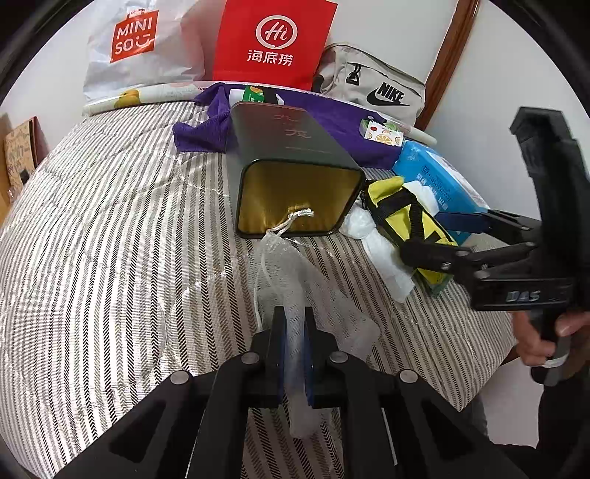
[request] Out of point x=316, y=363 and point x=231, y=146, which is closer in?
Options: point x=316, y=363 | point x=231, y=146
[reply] point x=316, y=363
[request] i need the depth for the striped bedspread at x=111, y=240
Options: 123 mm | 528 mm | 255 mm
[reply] 123 mm
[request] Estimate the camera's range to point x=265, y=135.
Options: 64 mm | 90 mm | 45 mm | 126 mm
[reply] 126 mm
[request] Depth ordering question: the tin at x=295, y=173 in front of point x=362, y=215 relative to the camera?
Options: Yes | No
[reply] Yes
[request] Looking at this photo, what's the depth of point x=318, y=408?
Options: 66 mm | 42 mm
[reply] 66 mm
